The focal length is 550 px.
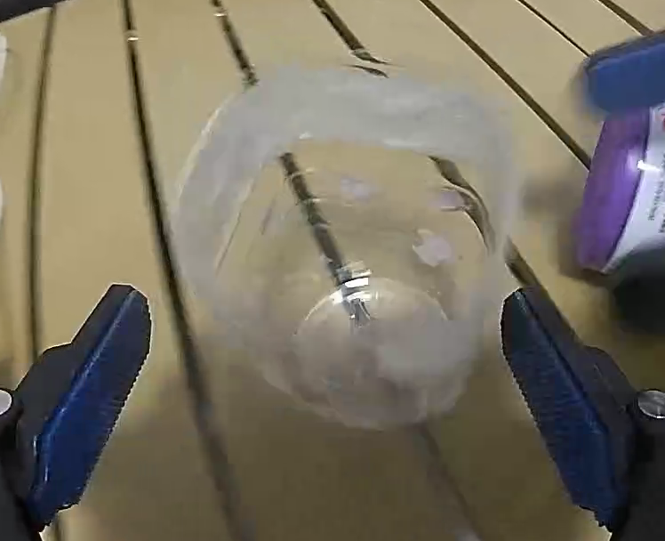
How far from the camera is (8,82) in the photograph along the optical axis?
0.925 ft

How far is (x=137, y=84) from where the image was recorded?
26.9 centimetres

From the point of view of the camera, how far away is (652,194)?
0.454 feet

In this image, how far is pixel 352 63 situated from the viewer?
0.850 ft

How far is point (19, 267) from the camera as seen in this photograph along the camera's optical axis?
207mm

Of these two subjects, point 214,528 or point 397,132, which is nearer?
point 214,528

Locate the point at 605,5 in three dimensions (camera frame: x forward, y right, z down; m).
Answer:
(0.281, 0.176, -0.158)

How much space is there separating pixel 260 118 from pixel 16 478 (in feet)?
0.659

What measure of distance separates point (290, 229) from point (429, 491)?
109 mm

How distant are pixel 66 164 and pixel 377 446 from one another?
19.1 centimetres

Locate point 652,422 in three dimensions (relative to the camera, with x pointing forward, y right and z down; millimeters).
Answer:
(73, 49, 26)

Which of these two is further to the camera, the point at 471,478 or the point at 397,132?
the point at 397,132

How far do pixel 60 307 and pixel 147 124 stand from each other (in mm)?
103

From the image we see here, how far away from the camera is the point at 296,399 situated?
0.174 metres

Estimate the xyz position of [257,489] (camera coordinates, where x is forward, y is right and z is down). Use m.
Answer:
(0.159, -0.022, 0.069)

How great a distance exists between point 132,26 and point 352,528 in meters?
0.307

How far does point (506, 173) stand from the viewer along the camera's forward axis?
21.5 cm

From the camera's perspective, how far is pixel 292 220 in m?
0.209

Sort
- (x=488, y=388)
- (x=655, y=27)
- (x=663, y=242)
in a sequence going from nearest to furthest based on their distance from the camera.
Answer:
(x=663, y=242), (x=488, y=388), (x=655, y=27)

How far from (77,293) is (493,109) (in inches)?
7.81

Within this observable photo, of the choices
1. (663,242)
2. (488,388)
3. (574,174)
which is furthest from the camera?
(574,174)

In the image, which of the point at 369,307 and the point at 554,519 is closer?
the point at 554,519

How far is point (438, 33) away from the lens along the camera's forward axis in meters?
0.272
